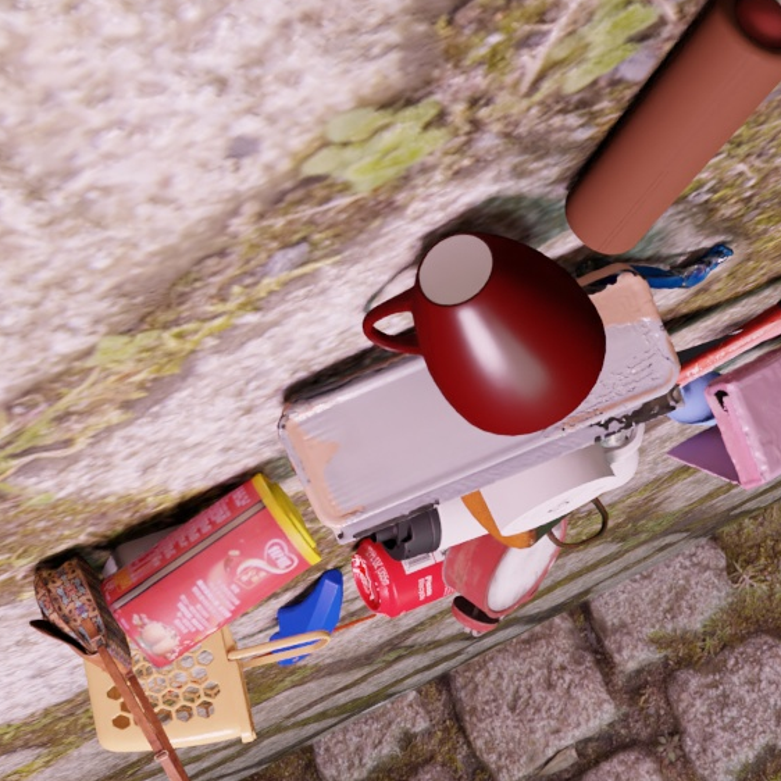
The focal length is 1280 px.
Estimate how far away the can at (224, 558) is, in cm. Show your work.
Edges: (122, 629), (298, 510)
True span across the line of sight: about 13.2 cm
Span in pixels = sqrt((298 - 122)^2 + (629 - 510)^2) = 212 px
Depth = focal length * true span / span in pixels = 1280 * 13.2 / 212 = 79.7 cm
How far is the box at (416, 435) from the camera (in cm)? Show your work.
Edges: (297, 481), (669, 334)
True span across the line of sight: about 22.8 cm
Span in pixels = sqrt((669 - 297)^2 + (481 - 334)^2) = 400 px
Depth = focal length * true span / span in pixels = 1280 * 22.8 / 400 = 73.0 cm
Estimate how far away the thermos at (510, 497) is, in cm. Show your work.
Edges: (391, 554), (639, 458)
True span across the line of sight: about 20.8 cm
Span in pixels = sqrt((639 - 391)^2 + (554 - 458)^2) = 266 px
Depth = focal length * true span / span in pixels = 1280 * 20.8 / 266 = 100.1 cm
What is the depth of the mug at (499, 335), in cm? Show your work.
Edges: (419, 264), (584, 401)
True span across the line of sight: about 10.1 cm
Span in pixels = sqrt((584 - 419)^2 + (401 - 264)^2) = 214 px
Depth = focal length * true span / span in pixels = 1280 * 10.1 / 214 = 60.4 cm
